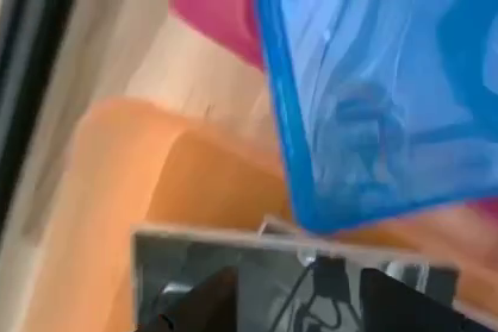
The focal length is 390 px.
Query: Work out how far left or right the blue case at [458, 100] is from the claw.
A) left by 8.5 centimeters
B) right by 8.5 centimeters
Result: B) right by 8.5 centimeters
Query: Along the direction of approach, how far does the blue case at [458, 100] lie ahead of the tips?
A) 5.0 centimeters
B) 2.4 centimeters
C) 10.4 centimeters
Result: C) 10.4 centimeters
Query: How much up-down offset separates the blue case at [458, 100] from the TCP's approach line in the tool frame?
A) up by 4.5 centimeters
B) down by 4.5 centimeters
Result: A) up by 4.5 centimeters
